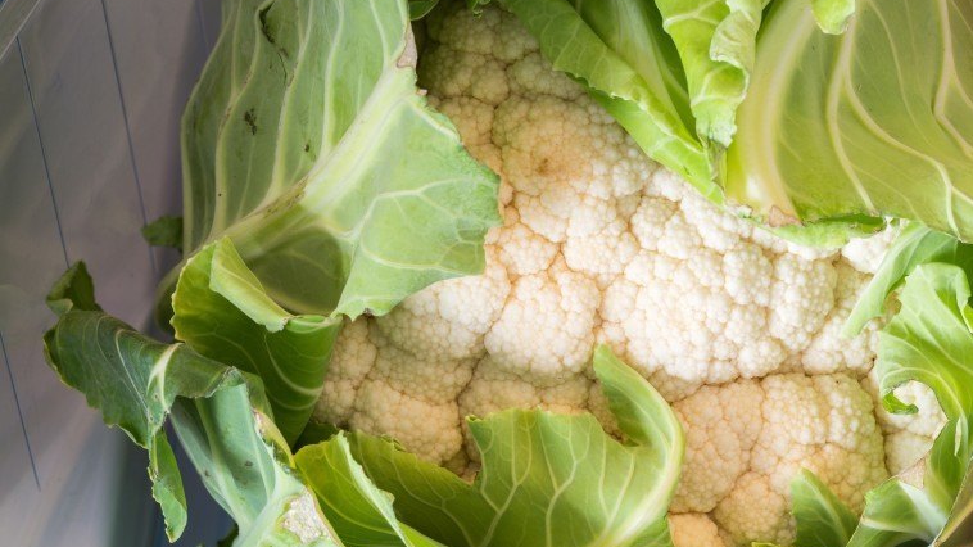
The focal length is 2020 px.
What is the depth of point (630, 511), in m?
0.429
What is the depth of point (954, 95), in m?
0.445
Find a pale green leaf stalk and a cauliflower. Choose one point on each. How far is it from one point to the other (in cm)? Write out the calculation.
Pale green leaf stalk: at (220, 461), depth ≈ 42.9 cm
Cauliflower: at (627, 301), depth ≈ 44.9 cm
Difference in the image plane ≈ 9.3 cm
Depth difference = 44.9 - 42.9 = 2.0 cm
Distance = sqrt(difference in the image plane^2 + depth difference^2) = sqrt(9.3^2 + 2.0^2) = 9.5 cm
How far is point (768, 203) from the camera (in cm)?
41.3
